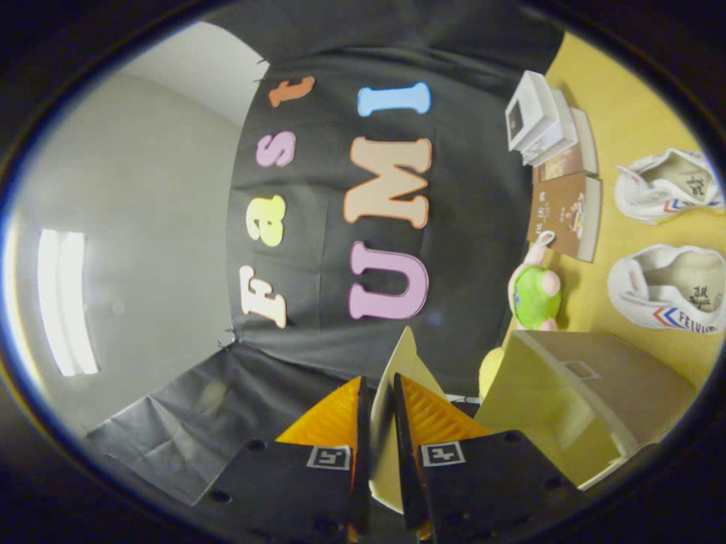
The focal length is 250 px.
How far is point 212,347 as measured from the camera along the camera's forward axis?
1.325 m

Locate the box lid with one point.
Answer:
(398,370)

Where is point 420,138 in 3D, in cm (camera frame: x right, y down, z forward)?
(20.6, -58.5, 79.7)

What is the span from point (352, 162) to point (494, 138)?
567 millimetres

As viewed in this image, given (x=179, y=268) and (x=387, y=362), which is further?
(x=179, y=268)

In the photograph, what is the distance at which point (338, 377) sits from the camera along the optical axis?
106.4 centimetres

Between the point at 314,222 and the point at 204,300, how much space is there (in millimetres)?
960

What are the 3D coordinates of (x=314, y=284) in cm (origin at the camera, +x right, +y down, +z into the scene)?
(-21.7, 6.2, 108.8)

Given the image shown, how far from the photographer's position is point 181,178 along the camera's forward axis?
1175 mm

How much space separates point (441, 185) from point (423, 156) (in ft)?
0.491

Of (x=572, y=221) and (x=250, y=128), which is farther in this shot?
(x=250, y=128)

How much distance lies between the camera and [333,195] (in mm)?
965

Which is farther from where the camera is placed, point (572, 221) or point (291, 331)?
point (291, 331)

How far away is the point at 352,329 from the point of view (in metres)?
1.069

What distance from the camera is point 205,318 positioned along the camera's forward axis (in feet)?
4.344

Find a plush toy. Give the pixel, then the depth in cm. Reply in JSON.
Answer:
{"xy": [535, 295], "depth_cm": 38.9}

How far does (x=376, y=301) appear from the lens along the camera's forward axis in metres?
1.003

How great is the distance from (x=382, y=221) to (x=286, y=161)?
56.7 centimetres

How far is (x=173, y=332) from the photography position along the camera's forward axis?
112.6 centimetres
